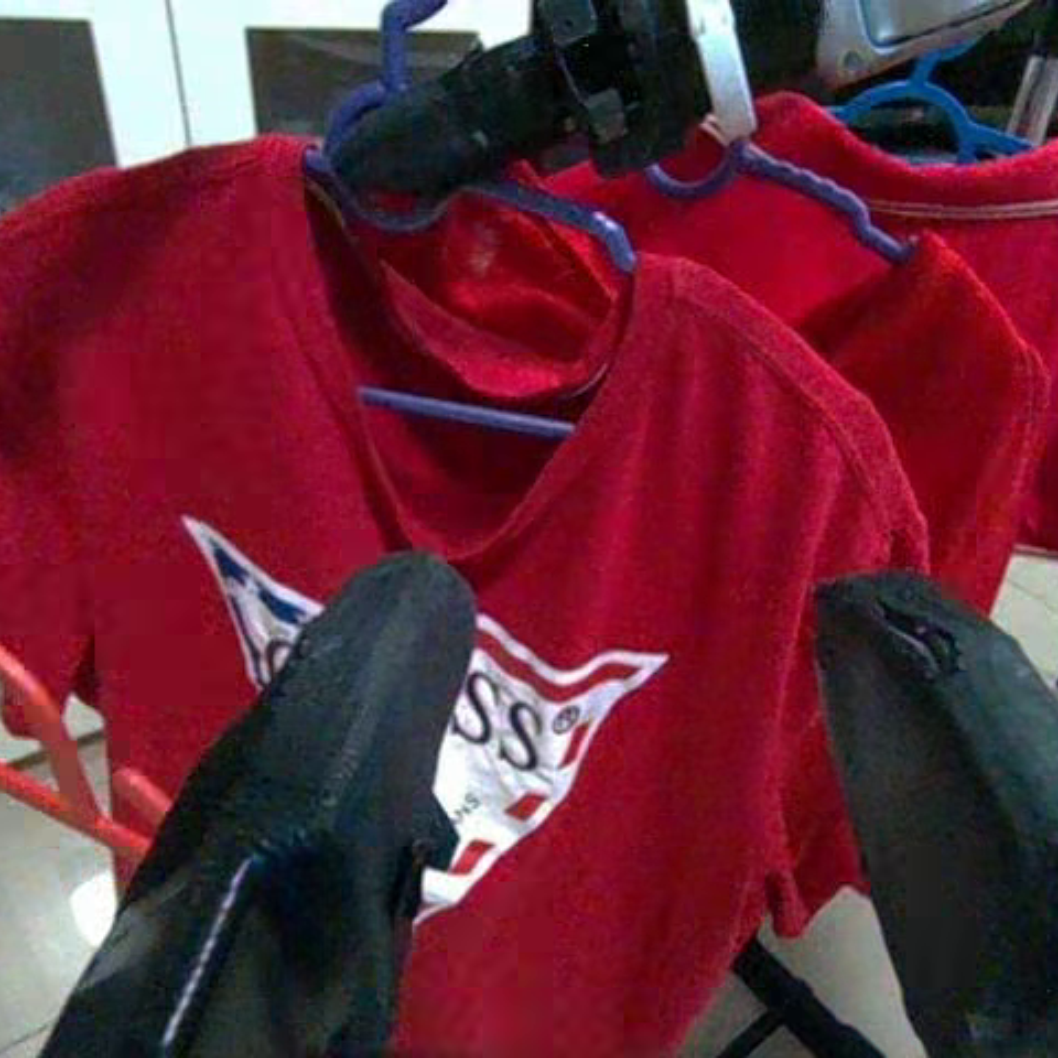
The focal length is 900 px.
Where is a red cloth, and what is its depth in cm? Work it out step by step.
Position in the image: (164, 472)
Endpoints: (75, 181), (818, 902)
Size in pixels = √((818 − 75)² + (902 − 181)²) = 1035 px
Real size ≈ 41.2 cm
Depth = focal length × real size ÷ size in pixels = 900 × 41.2 ÷ 1035 = 35.8 cm
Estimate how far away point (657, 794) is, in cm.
38.2
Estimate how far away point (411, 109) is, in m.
0.247
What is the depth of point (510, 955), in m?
0.455
